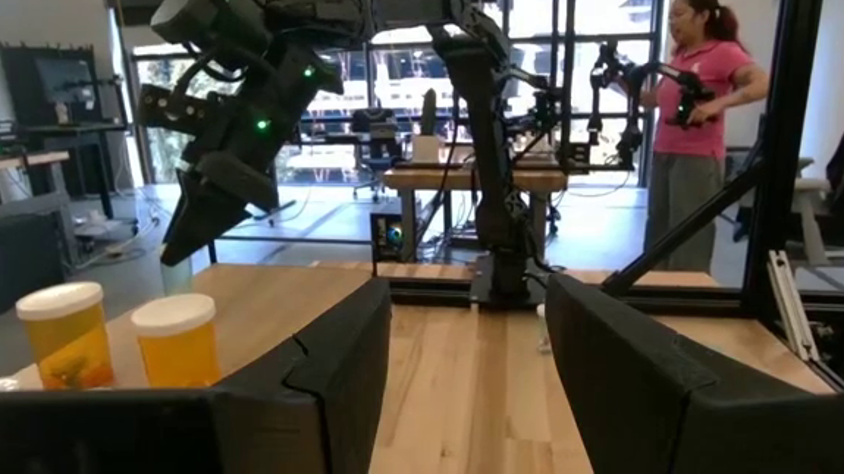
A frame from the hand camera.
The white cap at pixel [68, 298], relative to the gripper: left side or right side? Left
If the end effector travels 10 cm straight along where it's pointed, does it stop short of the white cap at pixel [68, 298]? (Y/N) Y
